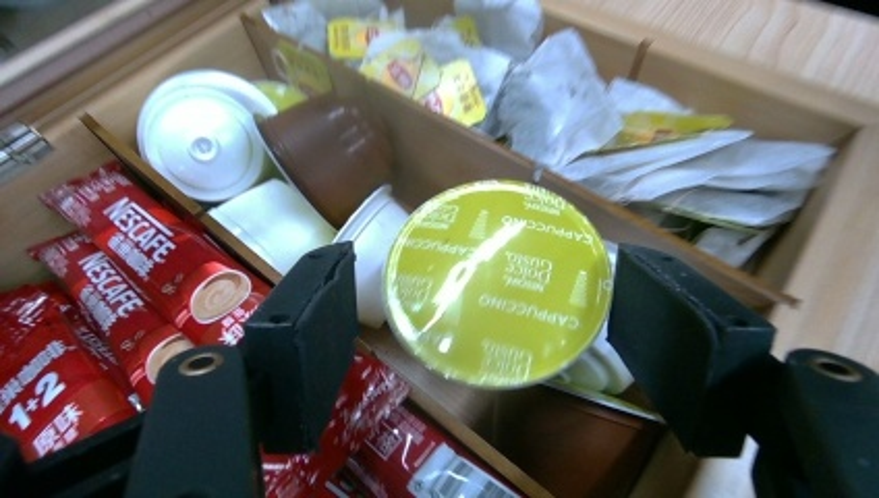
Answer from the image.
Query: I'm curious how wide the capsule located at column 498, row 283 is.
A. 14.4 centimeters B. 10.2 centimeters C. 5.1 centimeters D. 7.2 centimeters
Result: C
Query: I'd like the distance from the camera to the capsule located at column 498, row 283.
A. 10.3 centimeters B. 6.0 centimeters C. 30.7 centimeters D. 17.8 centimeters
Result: A
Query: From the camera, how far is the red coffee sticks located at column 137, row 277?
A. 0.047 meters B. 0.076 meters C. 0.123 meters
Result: C
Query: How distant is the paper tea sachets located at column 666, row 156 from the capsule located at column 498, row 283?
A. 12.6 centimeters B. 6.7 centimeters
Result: B
